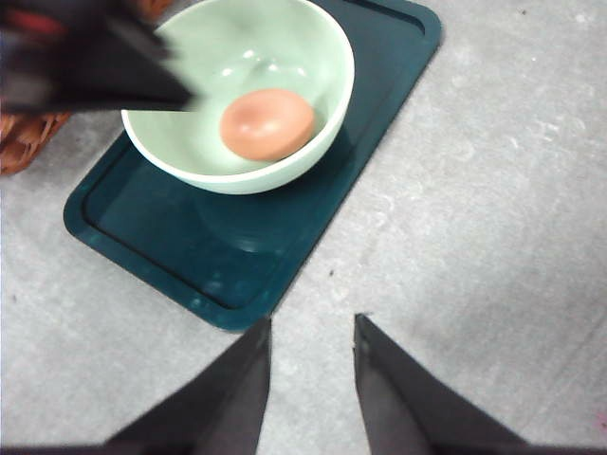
What is the depth value of the green bowl? Round it.
~11 in
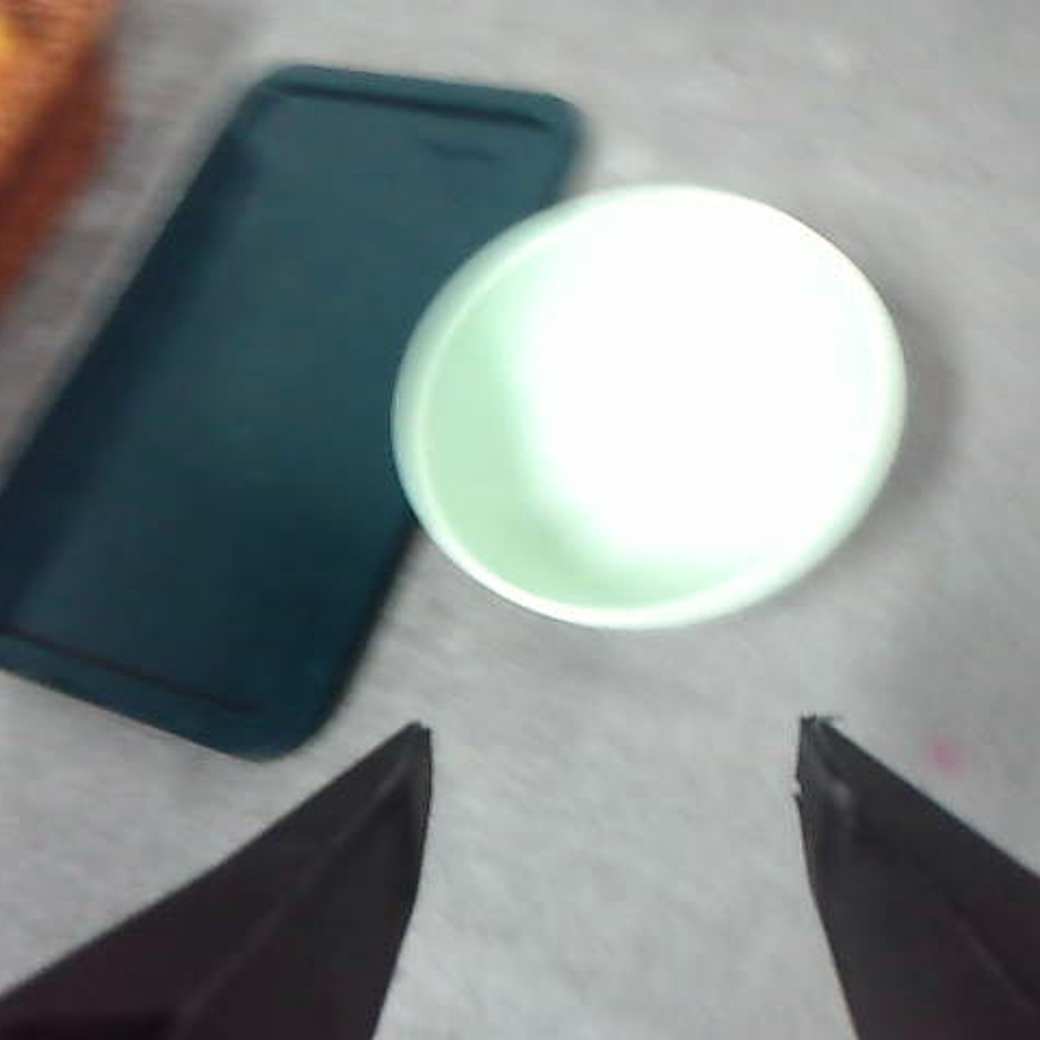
What is the depth value of the green bowl? Round it.
~13 in
